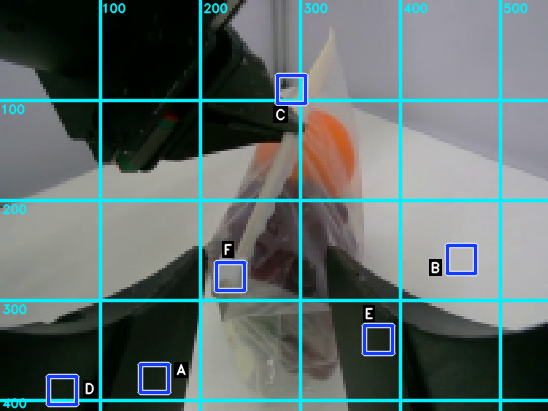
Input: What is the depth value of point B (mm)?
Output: 393
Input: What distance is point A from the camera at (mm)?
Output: 84
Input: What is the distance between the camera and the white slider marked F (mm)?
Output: 120
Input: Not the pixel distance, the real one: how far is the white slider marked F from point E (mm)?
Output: 57
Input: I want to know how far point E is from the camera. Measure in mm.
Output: 80
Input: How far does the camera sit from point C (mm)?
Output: 799
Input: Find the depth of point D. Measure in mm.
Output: 53
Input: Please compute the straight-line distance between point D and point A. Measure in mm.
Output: 35
